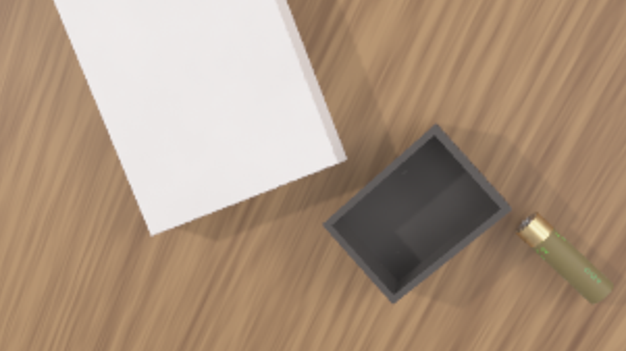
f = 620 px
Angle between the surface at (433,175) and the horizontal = 0 degrees
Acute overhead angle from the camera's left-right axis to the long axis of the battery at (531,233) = 43 degrees
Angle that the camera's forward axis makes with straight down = 14 degrees
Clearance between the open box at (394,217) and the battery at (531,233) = 12 millimetres
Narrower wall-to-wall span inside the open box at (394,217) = 45 millimetres
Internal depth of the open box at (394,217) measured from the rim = 26 millimetres
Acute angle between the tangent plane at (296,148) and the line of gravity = 90 degrees
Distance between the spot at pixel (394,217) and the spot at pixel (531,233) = 67 millimetres
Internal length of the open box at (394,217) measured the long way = 65 millimetres
